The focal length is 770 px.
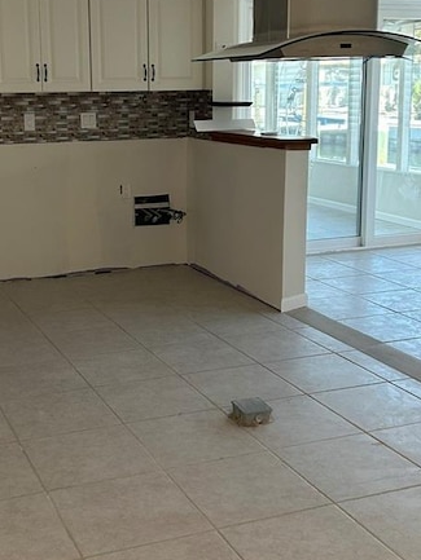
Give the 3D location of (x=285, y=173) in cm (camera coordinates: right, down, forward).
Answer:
(43, -62, 453)

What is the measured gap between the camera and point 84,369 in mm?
3732

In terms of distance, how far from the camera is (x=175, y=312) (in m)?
4.68

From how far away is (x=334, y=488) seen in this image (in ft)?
8.91

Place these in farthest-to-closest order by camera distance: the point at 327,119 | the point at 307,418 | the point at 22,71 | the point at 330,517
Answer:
the point at 327,119, the point at 22,71, the point at 307,418, the point at 330,517

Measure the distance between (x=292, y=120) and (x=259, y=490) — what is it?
4666 millimetres

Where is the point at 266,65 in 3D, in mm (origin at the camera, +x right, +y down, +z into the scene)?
(496, -1925, 6847)

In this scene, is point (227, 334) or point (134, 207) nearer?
point (227, 334)

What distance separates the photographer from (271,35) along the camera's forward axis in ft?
10.4

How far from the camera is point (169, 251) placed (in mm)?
5896

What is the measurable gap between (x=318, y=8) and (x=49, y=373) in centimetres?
204

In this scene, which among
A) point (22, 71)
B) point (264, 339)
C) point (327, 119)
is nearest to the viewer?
point (264, 339)

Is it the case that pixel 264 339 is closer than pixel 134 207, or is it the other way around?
pixel 264 339

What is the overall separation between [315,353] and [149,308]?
119 cm

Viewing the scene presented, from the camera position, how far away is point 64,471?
2773 mm

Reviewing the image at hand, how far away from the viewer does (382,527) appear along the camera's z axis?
250 cm

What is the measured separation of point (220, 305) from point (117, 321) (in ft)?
2.27

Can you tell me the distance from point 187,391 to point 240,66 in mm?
3020

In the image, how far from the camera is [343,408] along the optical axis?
3359 mm

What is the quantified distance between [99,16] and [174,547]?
12.9 feet

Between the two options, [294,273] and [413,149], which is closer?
[294,273]

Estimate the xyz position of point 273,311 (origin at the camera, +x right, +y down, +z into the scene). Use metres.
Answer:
(0.37, 0.18, 4.71)

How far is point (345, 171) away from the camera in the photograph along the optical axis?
6505mm
